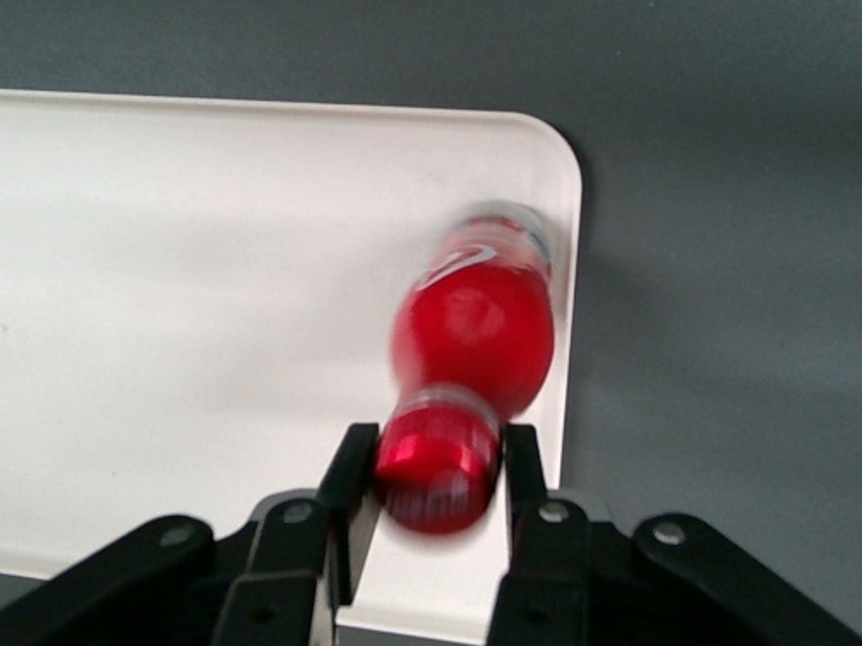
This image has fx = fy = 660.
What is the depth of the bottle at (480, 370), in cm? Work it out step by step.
True size: about 4.2 cm
Edge pixels: (392, 359), (543, 378)
Size in pixels = sqrt((543 - 392)^2 + (378 - 359)^2) = 152 px
Distance = focal length * true size / size in pixels = 660 * 4.2 / 152 = 18.2 cm
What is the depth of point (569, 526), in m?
0.103
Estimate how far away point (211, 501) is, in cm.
35.2
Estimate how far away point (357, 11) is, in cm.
31.7
